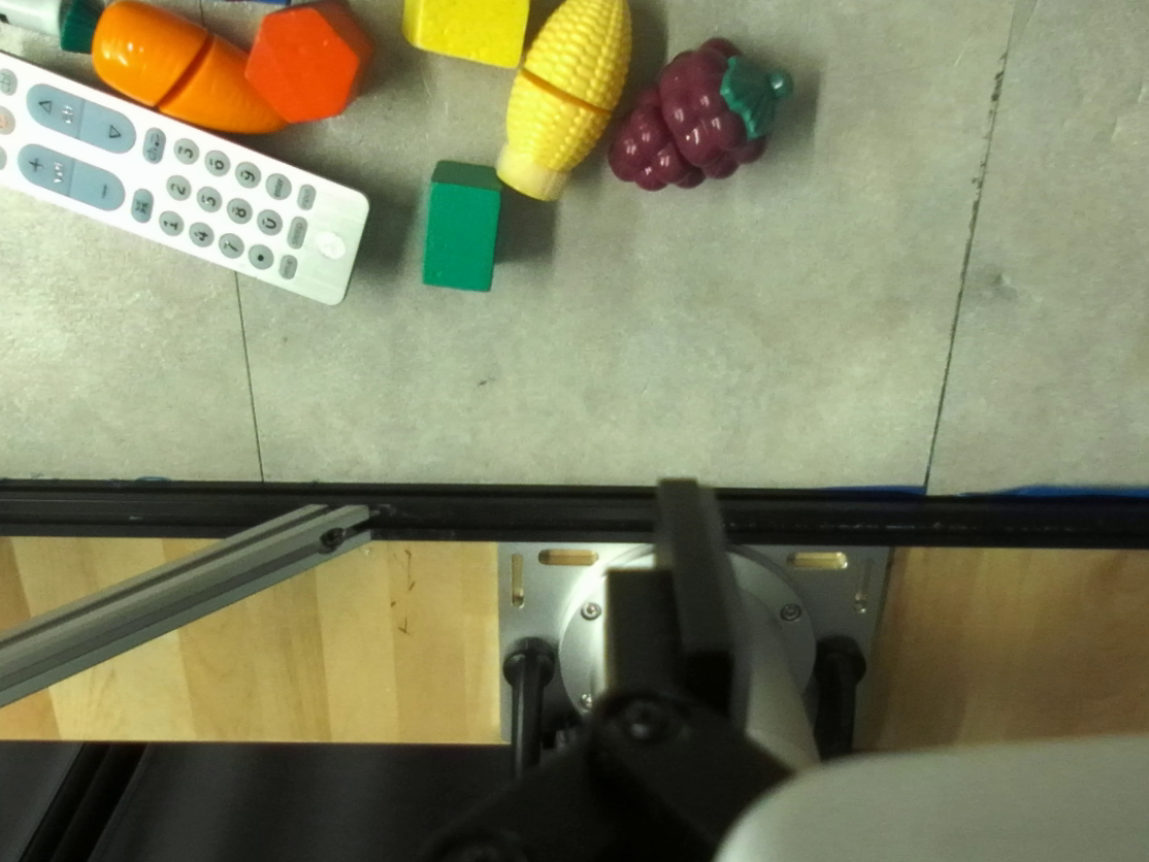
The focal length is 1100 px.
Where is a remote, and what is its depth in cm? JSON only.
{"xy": [84, 150], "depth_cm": 41.7}
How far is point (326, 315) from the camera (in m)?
0.472
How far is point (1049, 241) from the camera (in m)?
0.456
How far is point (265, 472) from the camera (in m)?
0.508
